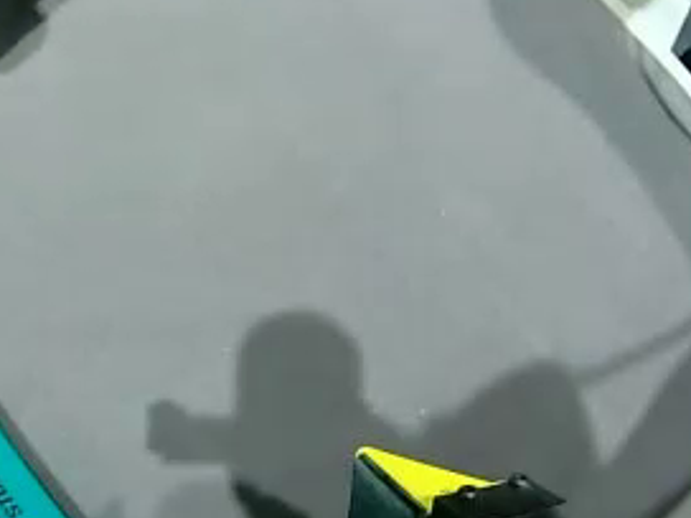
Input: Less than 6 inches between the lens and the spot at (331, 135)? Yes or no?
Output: No.
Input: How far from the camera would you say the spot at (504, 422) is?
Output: ~32.9 centimetres.
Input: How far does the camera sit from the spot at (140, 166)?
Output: ~32.8 centimetres.
